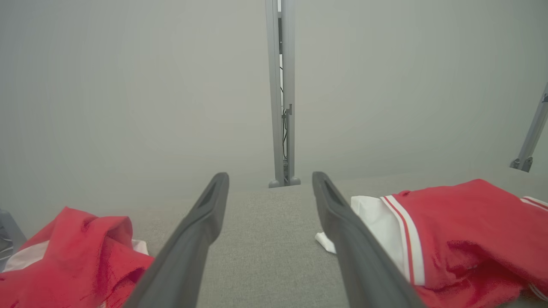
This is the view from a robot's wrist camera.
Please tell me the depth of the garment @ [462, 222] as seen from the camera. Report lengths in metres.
0.219m
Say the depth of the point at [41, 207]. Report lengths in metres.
0.695m
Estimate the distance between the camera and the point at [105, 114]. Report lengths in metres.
0.604m
